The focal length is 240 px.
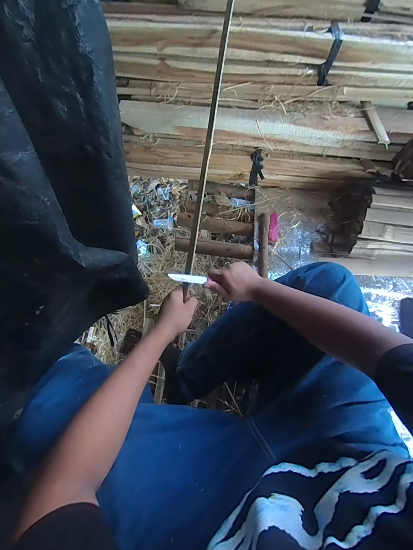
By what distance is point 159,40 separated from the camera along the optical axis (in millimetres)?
580

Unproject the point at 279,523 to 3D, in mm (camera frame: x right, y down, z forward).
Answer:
(74, 252, 241)

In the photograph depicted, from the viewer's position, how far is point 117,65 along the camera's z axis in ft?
2.07

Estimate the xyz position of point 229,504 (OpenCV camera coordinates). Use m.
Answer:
(0.032, 0.330, 0.342)

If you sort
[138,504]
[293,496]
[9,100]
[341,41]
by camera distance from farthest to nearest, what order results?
[341,41]
[138,504]
[293,496]
[9,100]

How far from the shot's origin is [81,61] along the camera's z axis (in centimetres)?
32.7

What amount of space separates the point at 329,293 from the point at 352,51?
0.58m

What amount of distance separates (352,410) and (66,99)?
26.16 inches

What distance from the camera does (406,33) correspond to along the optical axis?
56.2 cm

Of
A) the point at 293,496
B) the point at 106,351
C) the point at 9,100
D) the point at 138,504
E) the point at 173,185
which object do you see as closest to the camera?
the point at 9,100

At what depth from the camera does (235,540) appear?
260 millimetres

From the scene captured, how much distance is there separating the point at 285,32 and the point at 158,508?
973 millimetres

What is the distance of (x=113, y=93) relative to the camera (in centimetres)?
37.5

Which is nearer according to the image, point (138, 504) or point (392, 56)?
point (138, 504)

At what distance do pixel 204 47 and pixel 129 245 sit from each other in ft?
1.71

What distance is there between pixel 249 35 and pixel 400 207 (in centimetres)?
54.7

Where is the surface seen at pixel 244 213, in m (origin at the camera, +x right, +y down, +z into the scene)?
(0.117, -0.189, 0.726)

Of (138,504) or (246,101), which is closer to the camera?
(138,504)

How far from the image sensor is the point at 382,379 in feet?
1.00

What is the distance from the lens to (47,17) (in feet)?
0.96

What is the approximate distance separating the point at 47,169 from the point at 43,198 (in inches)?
6.82

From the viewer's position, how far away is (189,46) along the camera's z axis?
0.58 metres

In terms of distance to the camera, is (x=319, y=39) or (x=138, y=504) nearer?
(x=138, y=504)
